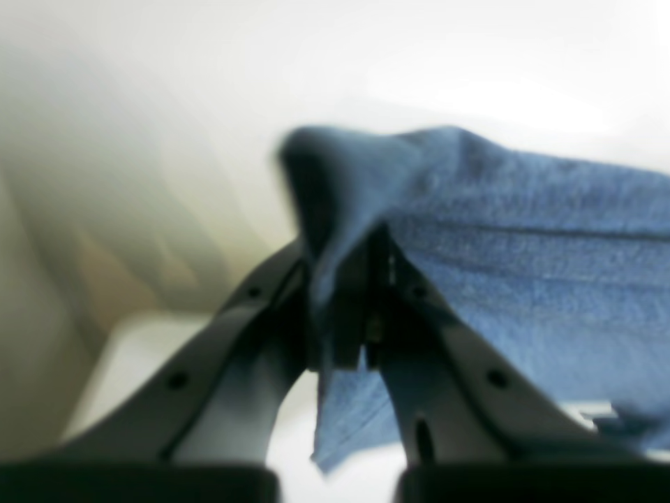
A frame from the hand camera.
point 144,341 z-depth ... 0.608 metres
estimated depth of point 217,62 ... 0.421 metres
depth reading for point 347,68 ... 0.411 metres
